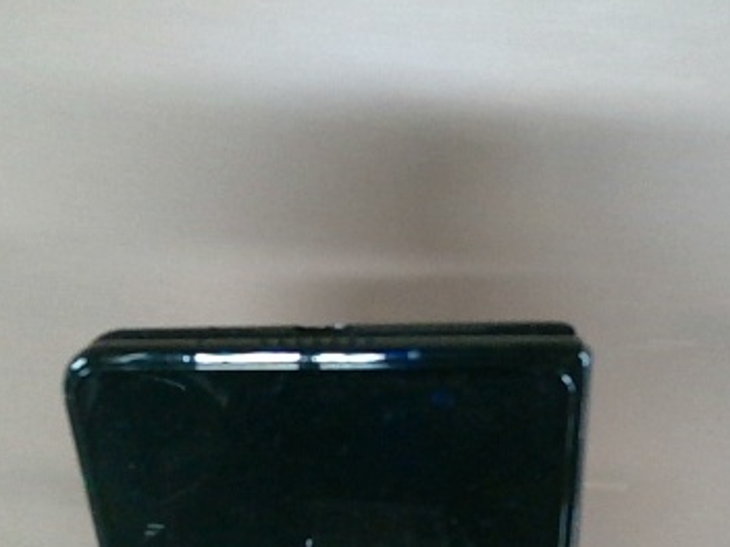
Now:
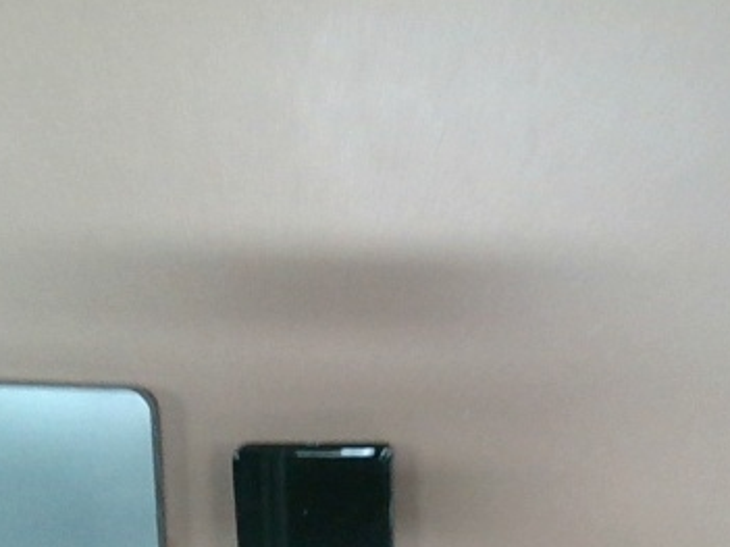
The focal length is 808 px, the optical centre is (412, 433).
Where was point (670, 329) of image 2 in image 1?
[130, 75]
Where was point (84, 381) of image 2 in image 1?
out of view
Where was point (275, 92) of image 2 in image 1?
out of view
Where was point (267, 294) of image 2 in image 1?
out of view
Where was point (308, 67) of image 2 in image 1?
out of view
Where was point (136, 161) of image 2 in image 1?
out of view
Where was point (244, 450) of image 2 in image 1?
out of view
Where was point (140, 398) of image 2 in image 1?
out of view
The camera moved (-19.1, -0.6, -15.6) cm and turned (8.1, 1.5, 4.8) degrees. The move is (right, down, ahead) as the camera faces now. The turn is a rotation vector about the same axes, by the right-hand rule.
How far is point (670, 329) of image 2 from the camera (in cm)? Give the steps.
Match in image 1: (130, 75)
Lens distortion: small
Corrected for the turn = (130, 75) rotated by (-8.1, -1.5, -4.8) degrees = (97, 226)
Shift in x = 97 - 670 = -573 px
Pixels from centre = 97 - 412 = -315 px
Depth = (focal length * move right - pixels from centre * move ahead) / shift = (808 * (-19.1) - (-315) * (-15.6)) / (-573) = (-15432.8 - 4914) / (-573) = -20346.8 / (-573) = 35.5 cm
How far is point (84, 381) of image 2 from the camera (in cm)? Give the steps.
Match in image 1: out of view, so can't triangulate
Estimated depth ≈ 35.7 cm
